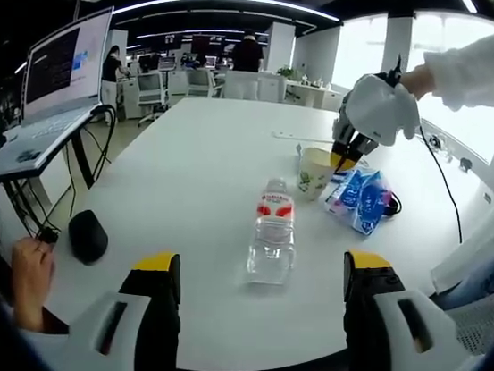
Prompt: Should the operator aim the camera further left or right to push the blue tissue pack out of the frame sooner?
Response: left

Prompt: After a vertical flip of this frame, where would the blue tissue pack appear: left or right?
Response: right

